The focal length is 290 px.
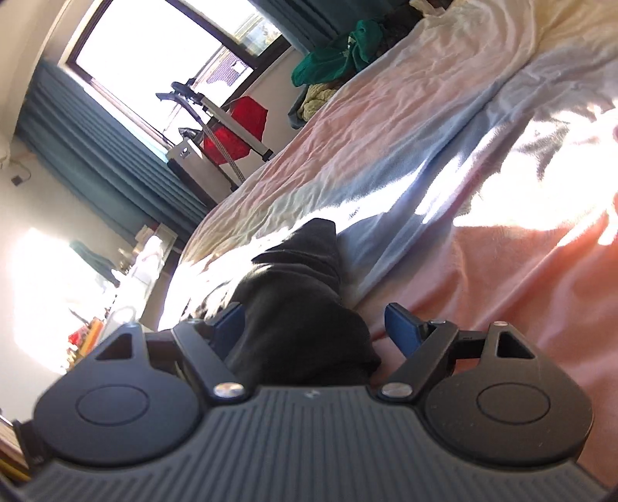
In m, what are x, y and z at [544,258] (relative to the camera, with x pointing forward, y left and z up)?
(0.128, -0.135, -0.012)

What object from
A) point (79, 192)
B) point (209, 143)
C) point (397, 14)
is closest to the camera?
point (397, 14)

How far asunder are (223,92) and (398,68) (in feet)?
5.438

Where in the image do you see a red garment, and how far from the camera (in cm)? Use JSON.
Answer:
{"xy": [253, 116], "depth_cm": 139.0}

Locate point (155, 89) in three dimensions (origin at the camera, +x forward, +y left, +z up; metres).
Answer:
(1.701, 1.182, 1.122)

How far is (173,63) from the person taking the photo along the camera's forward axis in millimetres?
1604

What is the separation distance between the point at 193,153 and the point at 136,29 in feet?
4.380

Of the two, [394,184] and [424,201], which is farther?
[394,184]

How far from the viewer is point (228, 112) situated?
1390 millimetres

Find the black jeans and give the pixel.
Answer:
(301, 309)

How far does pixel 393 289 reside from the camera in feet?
0.735

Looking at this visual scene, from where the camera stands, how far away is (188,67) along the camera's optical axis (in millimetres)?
1645

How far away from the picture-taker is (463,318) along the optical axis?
0.162 meters

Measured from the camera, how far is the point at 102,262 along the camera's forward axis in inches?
63.89

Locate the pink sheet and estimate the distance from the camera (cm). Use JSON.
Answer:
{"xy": [502, 278], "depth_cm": 15.7}

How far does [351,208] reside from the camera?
35.3 cm

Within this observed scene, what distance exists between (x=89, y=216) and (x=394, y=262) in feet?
7.989

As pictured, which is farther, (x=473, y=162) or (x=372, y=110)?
(x=372, y=110)

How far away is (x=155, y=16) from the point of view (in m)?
1.349

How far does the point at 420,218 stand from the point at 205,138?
1441 millimetres
